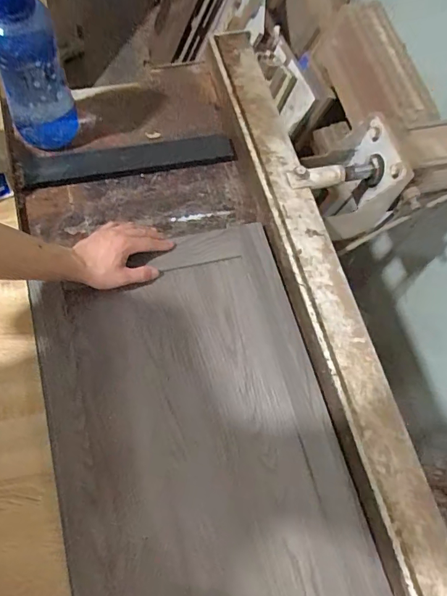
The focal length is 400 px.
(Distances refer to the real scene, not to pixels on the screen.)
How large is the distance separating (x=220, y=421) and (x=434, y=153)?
22.73 inches

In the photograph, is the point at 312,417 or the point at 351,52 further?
the point at 351,52

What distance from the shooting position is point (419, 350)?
1.119 metres

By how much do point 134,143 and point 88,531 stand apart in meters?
0.630

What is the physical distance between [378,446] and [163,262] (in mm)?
416

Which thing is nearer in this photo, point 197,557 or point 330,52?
point 197,557

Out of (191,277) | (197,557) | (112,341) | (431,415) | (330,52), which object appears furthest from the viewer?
(330,52)

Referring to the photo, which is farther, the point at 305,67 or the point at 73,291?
the point at 305,67

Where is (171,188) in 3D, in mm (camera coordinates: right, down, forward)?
(-94, -185, 729)

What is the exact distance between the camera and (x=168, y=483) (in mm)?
504

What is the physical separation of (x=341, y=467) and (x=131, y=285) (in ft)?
1.321

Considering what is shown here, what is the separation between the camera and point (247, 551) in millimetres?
479

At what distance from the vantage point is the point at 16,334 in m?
0.549

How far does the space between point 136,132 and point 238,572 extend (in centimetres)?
71.5

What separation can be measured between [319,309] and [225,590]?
0.419 m

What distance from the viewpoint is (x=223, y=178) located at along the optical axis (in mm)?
760

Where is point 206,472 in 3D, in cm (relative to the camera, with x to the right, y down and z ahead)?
(-2.4, 24.2, 52.2)

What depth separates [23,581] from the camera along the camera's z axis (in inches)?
16.46

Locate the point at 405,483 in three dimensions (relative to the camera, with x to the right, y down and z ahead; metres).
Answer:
(0.245, 0.253, 0.531)

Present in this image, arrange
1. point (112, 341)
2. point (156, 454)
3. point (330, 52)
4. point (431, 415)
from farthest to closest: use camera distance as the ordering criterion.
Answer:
point (330, 52)
point (431, 415)
point (112, 341)
point (156, 454)

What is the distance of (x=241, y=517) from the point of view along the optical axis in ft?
1.630

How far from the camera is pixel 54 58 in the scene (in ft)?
1.983

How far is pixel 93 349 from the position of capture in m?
0.563
